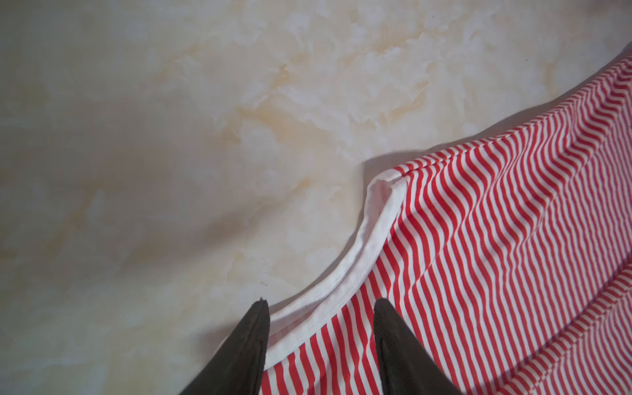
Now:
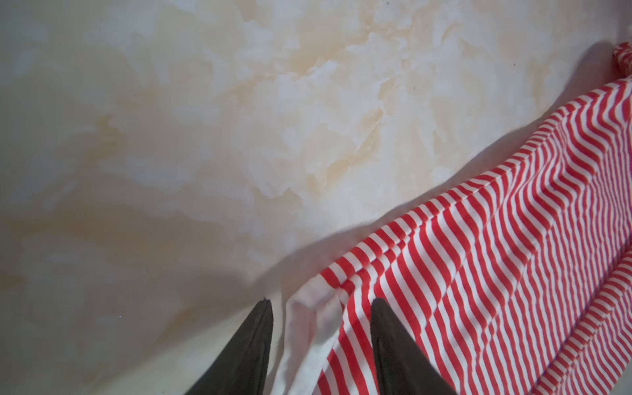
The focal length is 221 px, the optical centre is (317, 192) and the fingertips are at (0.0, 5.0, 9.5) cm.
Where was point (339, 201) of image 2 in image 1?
[399, 133]
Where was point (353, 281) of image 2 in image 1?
[414, 173]
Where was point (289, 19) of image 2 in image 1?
[374, 22]
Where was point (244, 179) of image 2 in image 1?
[345, 109]
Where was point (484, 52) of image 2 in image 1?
[502, 50]
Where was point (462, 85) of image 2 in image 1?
[485, 70]
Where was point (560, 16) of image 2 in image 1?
[565, 29]
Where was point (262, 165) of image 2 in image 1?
[355, 102]
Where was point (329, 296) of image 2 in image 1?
[400, 177]
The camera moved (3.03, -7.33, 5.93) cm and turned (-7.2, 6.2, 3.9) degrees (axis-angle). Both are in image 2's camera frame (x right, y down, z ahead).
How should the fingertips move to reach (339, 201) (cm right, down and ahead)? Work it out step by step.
Match in image 1: (399, 133)
Lens distortion: small
Corrected for the turn = (399, 133) rotated by (7.2, -6.2, -3.9) degrees = (371, 100)
Shift in y = 100 - 201 = -101 px
Pixels from centre = 100 - 192 = -92 px
Depth = (focal length * move down - pixels from centre * move ahead) / shift = (221 * (-7.33) - (-92) * 5.93) / (-101) = (-1619.93 - (-545.56)) / (-101) = -1074.37 / (-101) = 10.6 cm
Right of the camera = (x - centre x) * depth / focal length = (339 - 317) * 10.6 / 221 = 1.1 cm
Down from the camera = (y - centre y) * depth / focal length = (201 - 192) * 10.6 / 221 = 0.4 cm
From the fingertips = (right, down, depth) - fingertips = (1.1, 0.4, 10.6) - (0.0, 5.0, 9.5) = (1.1, -4.6, 1.1) cm
Would the fingertips close on that exact spot? no
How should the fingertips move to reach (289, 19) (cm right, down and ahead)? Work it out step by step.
Match in image 1: (374, 22)
Lens distortion: small
Corrected for the turn = (374, 22) rotated by (7.2, -6.2, -3.9) degrees = (340, -26)
Shift in x = 340 - 289 = 51 px
Pixels from centre = 340 - 317 = 23 px
Depth = (focal length * move right - pixels from centre * move ahead) / shift = (221 * 3.03 - 23 * 5.93) / 51 = (669.63 - 136.39) / 51 = 533.24 / 51 = 10.5 cm
Right of the camera ~ -1.4 cm
Down from the camera ~ -7.7 cm
From the fingertips = (right, down, depth) - fingertips = (-1.4, -7.7, 10.5) - (0.0, 5.0, 9.5) = (-1.4, -12.7, 1.0) cm
Would the fingertips close on that exact spot? no
